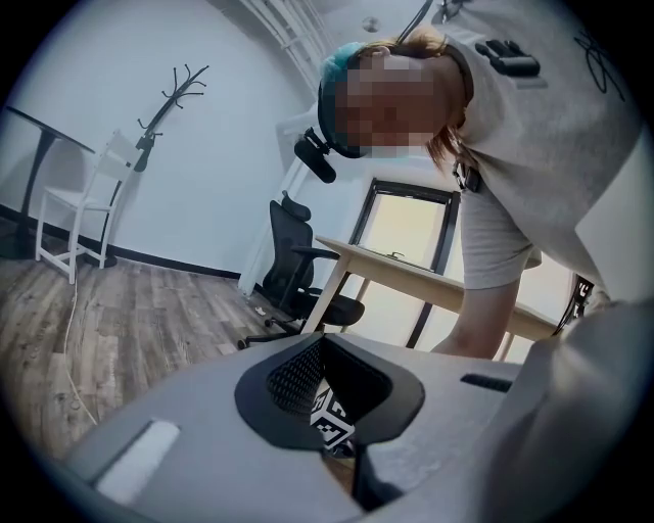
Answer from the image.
I need to know which is nearer the camera, point (x=356, y=214) or point (x=258, y=230).

Point (x=356, y=214).

distance point (x=356, y=214) and point (x=451, y=252)
Roughly is fine.

1.0 m.

Is point (x=185, y=251) more distant from the camera than 0.7 m?

Yes.

Find out if point (x=451, y=252) is farther than 2.2 m from the camera

No.

I'm wondering how far point (x=185, y=251) is from point (x=337, y=255). Roughly is fine.

1.6 m.

Estimate depth: point (x=337, y=255). Roughly is fine.

0.6 m.

Point (x=383, y=290) is less than 0.67 m from camera, true?

No.

Tell me how far into the scene point (x=343, y=258) sits, measured from the camera. Roughly is fine.

0.6 m.

